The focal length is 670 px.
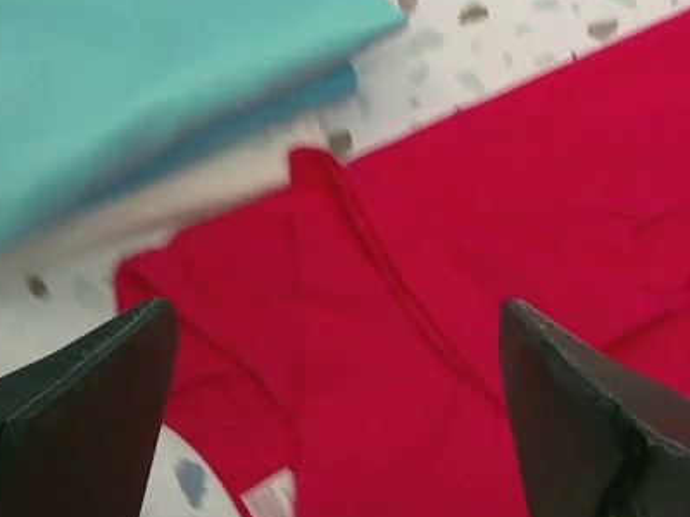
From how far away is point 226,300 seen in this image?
32.8 centimetres

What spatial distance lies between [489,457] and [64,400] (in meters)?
0.249

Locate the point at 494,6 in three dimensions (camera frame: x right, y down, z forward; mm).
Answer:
(88, -150, 384)

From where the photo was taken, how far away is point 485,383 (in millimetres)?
319

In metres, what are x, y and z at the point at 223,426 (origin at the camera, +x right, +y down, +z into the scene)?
(-0.055, 0.076, 0.314)

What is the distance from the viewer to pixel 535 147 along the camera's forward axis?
35.2cm

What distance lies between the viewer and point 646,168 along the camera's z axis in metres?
0.348

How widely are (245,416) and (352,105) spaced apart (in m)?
0.172

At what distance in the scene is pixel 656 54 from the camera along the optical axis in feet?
1.204

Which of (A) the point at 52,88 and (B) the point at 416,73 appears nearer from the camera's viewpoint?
(A) the point at 52,88

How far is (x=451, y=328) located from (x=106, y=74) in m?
0.193

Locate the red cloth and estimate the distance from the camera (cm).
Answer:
(585, 181), 34.6 cm

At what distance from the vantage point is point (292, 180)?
339 millimetres

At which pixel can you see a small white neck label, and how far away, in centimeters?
[269,505], 30.6 centimeters

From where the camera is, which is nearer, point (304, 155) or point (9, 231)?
point (9, 231)

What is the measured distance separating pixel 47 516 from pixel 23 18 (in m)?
0.271

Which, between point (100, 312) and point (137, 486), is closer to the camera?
point (137, 486)

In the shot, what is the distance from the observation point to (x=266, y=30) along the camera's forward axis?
0.938ft

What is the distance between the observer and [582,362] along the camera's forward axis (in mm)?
104
